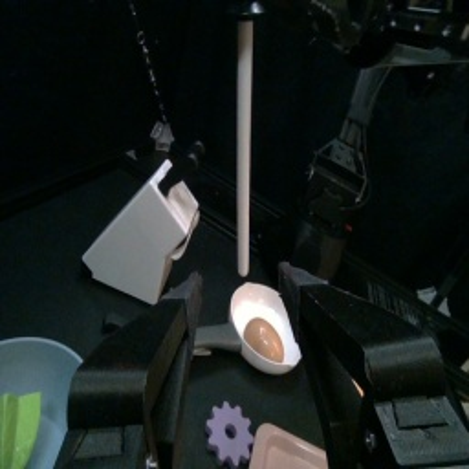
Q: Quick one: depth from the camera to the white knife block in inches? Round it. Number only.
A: 15
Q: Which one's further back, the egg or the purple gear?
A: egg
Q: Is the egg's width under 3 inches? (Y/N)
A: Y
